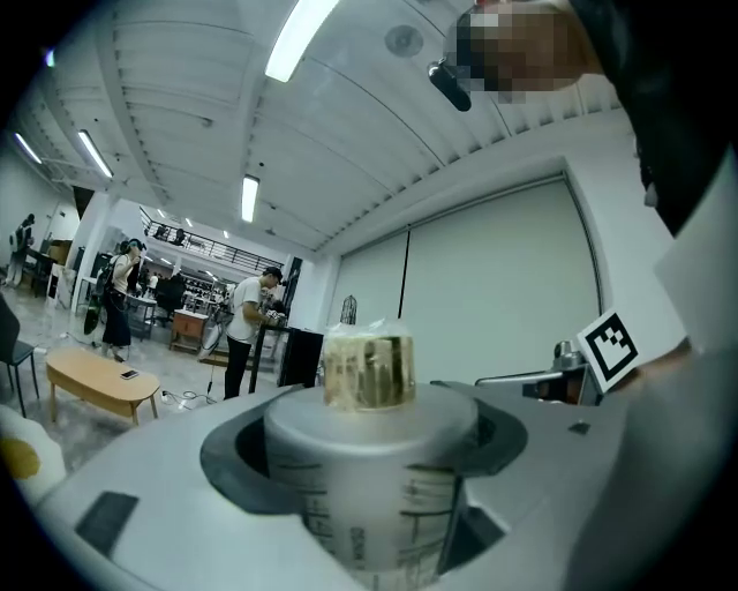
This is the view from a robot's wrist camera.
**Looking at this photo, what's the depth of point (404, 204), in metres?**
Point (404, 204) sits about 1.895 metres away.

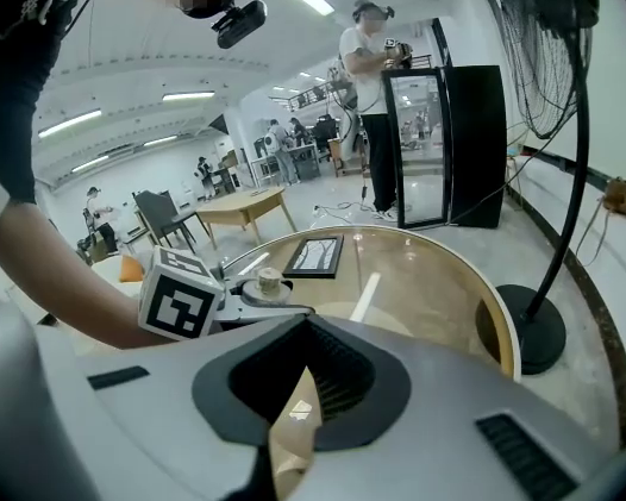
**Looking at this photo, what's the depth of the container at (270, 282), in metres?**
The container at (270, 282) sits about 0.228 metres away.

